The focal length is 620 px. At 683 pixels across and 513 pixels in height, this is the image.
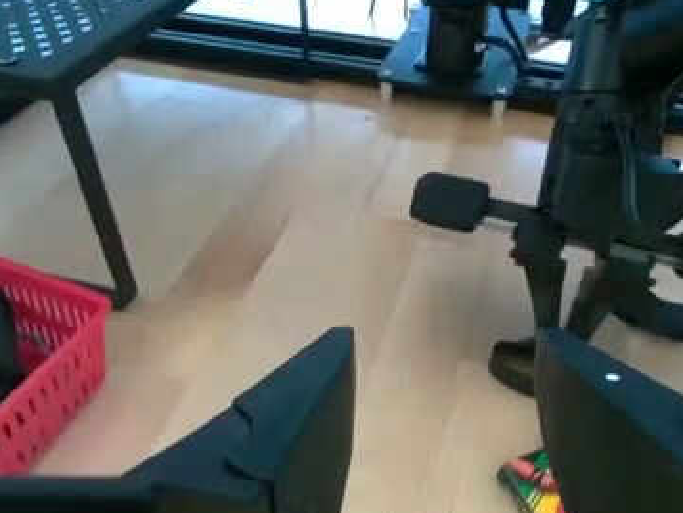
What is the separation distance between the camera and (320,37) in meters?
0.640

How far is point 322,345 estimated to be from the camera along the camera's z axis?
0.319 feet

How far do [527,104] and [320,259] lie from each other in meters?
0.274

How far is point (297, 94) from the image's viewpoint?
0.593m

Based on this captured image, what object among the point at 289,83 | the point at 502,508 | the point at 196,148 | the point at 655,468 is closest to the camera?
the point at 655,468

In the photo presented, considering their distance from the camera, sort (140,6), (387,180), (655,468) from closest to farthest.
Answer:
(655,468), (140,6), (387,180)

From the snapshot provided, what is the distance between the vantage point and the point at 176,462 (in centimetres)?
6.2

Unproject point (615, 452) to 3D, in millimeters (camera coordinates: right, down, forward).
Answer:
(34, 24, 74)

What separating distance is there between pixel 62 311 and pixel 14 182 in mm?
212

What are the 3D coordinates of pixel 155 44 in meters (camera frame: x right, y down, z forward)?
(-0.191, -0.219, 0.652)

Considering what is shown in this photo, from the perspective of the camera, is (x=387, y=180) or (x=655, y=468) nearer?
(x=655, y=468)

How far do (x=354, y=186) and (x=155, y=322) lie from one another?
0.184 meters

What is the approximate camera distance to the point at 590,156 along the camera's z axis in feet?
0.952

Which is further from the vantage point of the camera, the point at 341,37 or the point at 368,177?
the point at 341,37

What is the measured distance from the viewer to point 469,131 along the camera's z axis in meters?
0.542

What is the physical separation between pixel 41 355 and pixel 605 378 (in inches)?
13.46

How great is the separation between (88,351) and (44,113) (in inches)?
13.28

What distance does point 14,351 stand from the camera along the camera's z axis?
0.330 m

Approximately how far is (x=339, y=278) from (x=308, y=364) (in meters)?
0.317

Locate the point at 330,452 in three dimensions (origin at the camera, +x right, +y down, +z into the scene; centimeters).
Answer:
(-0.1, 2.6, 8.2)

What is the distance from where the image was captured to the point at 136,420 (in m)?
0.331

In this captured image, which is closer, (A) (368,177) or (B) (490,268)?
(B) (490,268)

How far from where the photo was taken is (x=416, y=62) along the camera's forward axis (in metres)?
0.584
